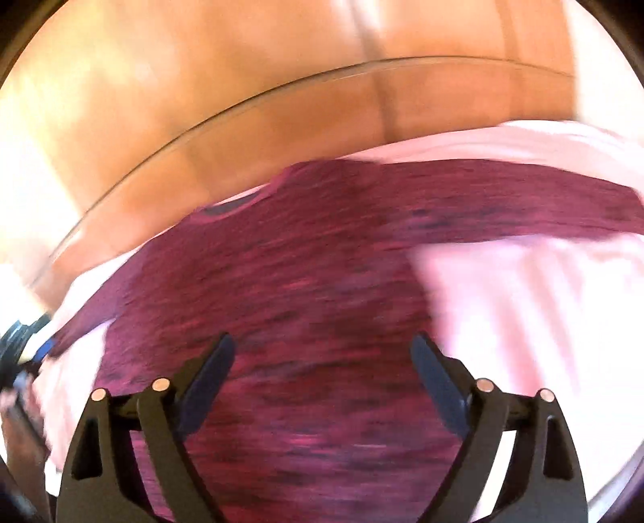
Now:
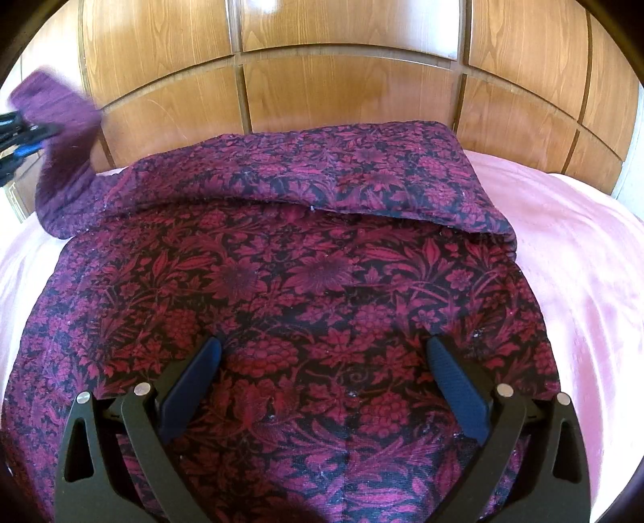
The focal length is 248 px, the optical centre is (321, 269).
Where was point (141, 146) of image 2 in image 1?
[138, 227]
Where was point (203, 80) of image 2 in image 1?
[165, 163]
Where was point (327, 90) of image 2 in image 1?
[263, 138]
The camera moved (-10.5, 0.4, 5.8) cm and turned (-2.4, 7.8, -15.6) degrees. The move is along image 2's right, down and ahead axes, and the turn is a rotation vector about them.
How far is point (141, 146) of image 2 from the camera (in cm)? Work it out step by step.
Match in image 1: (138, 227)
Lens distortion: too large to triangulate
Depth by eye ≈ 40.1 cm
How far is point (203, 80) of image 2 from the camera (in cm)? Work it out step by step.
Match in image 1: (165, 163)
Lens distortion: too large to triangulate
Depth by eye ≈ 31.9 cm
